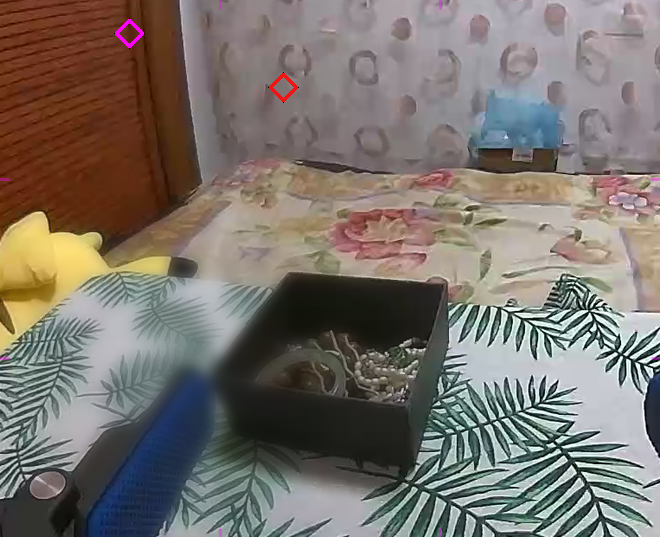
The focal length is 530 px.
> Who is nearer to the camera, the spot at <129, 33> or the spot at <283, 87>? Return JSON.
{"value": "spot at <129, 33>"}
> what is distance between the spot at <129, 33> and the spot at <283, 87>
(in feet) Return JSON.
{"value_ft": 3.5}
